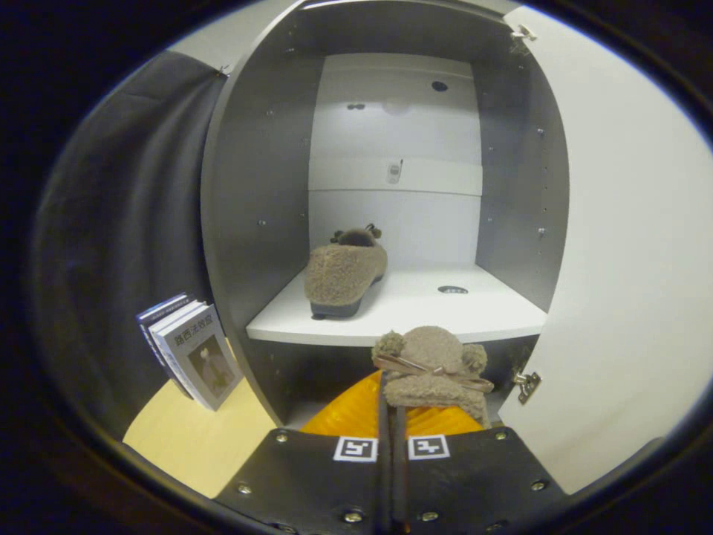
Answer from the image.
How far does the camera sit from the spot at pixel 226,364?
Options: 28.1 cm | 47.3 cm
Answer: 47.3 cm
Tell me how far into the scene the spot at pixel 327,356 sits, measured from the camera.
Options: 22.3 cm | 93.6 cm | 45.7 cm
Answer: 45.7 cm
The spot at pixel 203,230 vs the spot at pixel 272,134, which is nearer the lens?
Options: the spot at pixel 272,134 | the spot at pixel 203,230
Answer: the spot at pixel 203,230
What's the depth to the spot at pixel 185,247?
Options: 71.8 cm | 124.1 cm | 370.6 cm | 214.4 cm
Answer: 71.8 cm
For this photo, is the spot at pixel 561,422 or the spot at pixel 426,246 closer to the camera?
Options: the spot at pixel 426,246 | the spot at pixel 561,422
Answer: the spot at pixel 561,422
